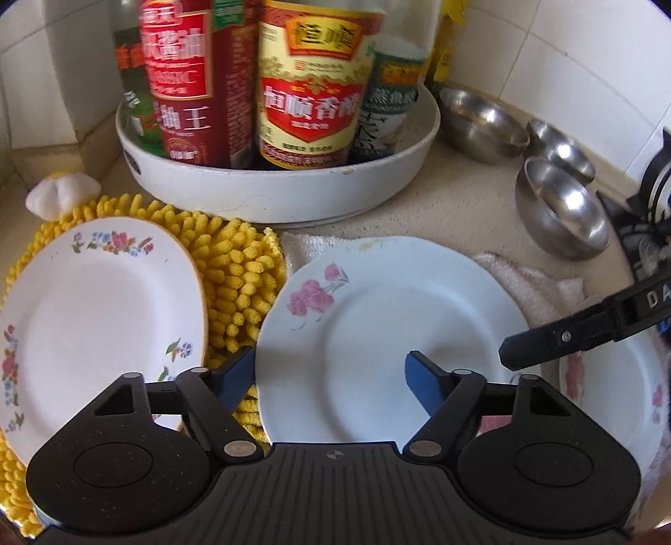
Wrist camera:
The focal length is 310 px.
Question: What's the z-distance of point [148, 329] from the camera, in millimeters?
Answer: About 147 mm.

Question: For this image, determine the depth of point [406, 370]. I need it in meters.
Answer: I'd say 0.145 m.

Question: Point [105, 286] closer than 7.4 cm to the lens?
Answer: No.

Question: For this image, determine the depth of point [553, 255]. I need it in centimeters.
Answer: Around 24.4 cm.

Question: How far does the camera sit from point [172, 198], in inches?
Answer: 7.4 in from the camera.

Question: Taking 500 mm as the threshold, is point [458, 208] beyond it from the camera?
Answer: No.

